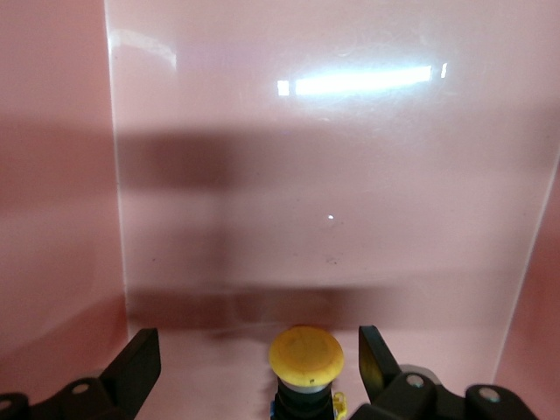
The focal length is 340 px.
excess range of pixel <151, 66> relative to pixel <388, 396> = 6.0 centimeters
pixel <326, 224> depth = 17.5 centimeters
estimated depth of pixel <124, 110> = 16.3 centimeters
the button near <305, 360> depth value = 16.7 centimeters
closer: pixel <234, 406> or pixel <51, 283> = Pixel <51, 283>
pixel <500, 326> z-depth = 18.8 centimeters
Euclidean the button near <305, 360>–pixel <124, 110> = 15.1 centimeters
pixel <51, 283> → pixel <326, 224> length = 12.6 centimeters
